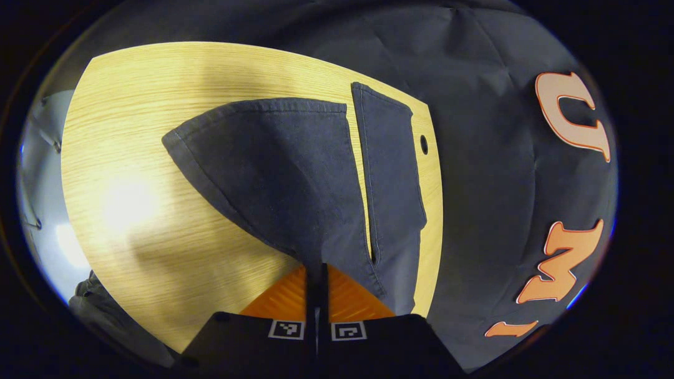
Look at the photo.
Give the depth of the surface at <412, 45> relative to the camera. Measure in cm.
~50.5 cm
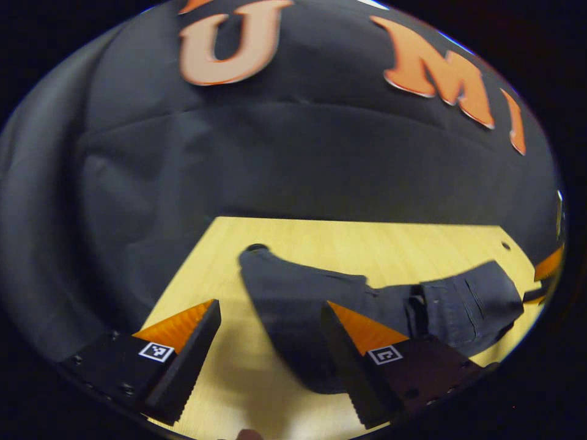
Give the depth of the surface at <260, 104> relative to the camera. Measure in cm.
~36.4 cm
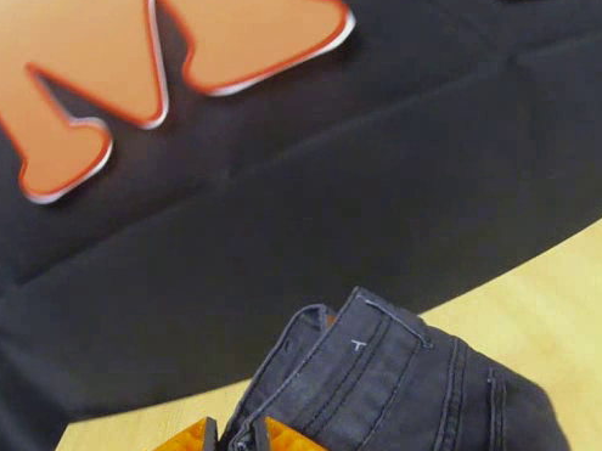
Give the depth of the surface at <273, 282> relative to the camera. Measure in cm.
~42.0 cm
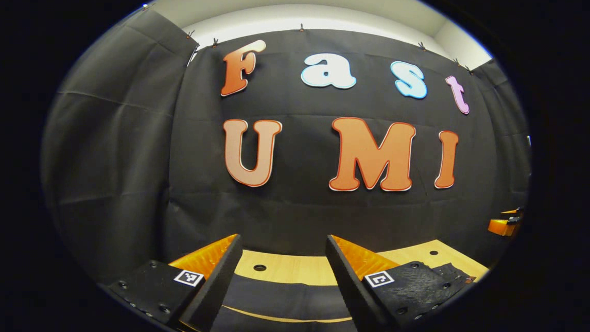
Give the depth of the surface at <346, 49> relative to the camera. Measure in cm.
~64.9 cm
